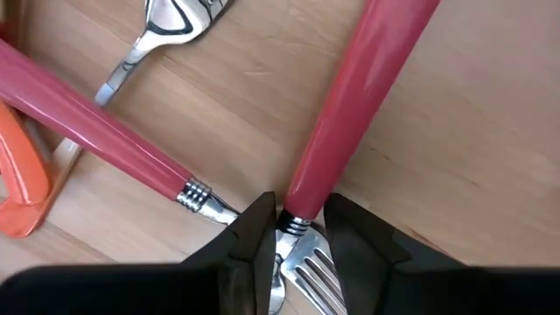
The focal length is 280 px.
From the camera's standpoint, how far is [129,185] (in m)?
0.123

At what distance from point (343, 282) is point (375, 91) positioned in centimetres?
6.0

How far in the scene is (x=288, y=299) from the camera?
0.128 metres

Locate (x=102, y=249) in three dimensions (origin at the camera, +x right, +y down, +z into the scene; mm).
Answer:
(-87, 46, 140)

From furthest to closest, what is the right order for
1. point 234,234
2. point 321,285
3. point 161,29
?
point 321,285
point 161,29
point 234,234

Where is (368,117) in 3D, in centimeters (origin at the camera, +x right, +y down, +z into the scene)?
(2.8, -1.2, 8.6)

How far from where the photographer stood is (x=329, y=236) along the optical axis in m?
0.102

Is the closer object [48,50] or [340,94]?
[340,94]

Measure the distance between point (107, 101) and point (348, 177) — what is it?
9.4 cm

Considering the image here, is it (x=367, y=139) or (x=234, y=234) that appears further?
(x=367, y=139)

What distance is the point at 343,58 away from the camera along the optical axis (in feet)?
0.280

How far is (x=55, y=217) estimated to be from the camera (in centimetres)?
13.7

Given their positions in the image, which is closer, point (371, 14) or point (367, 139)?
point (371, 14)

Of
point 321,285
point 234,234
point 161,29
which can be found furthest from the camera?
point 321,285

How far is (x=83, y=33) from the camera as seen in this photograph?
101mm

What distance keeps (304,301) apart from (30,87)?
132mm

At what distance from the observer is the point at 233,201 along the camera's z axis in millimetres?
117

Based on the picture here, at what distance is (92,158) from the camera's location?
0.121m

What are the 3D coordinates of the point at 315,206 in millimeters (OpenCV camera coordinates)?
(13, 17, 99)

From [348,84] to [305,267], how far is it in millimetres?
72

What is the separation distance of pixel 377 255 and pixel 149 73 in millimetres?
96

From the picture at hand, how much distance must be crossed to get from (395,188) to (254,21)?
0.076 metres

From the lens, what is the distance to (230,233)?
0.229 ft
